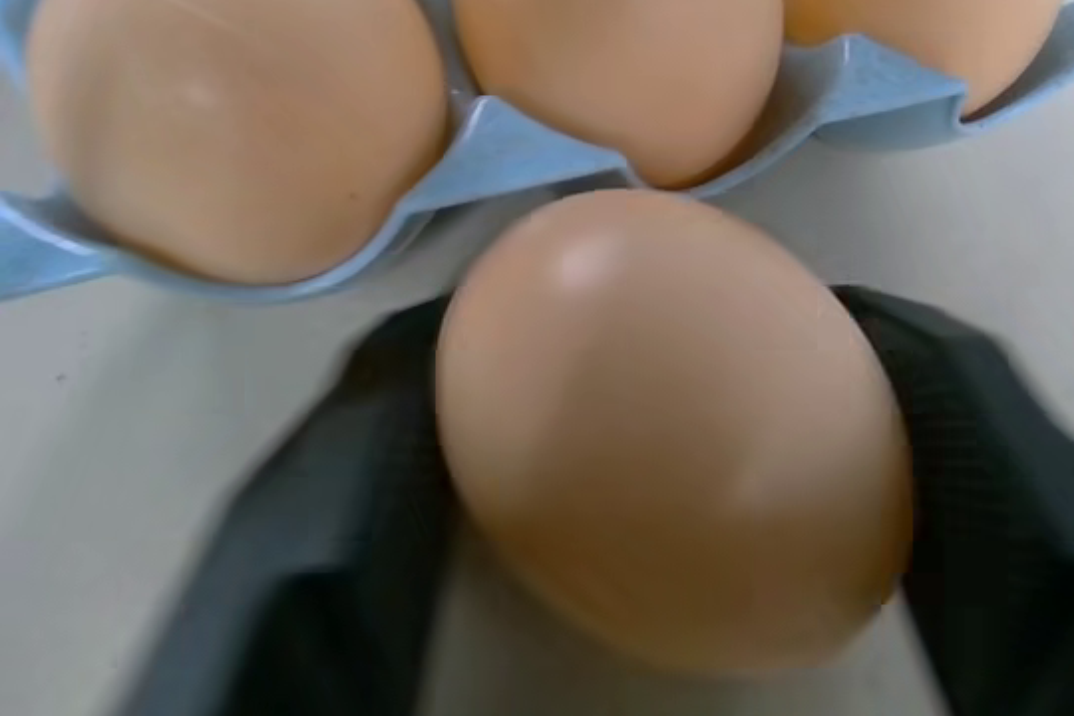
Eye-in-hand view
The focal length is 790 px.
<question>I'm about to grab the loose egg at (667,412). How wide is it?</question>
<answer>Approximately 4.8 centimeters</answer>
